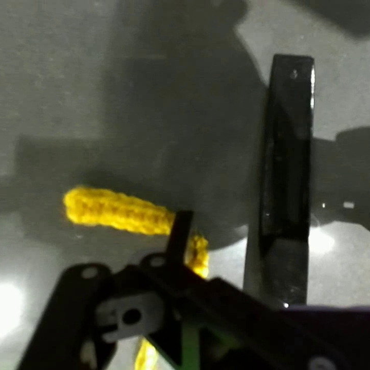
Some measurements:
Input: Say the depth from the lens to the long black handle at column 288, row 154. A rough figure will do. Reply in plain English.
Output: About 15 centimetres.
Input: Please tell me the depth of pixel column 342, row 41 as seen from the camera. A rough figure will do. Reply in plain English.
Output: 14 centimetres or so.
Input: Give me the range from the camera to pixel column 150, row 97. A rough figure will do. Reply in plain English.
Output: About 15 centimetres from the camera.
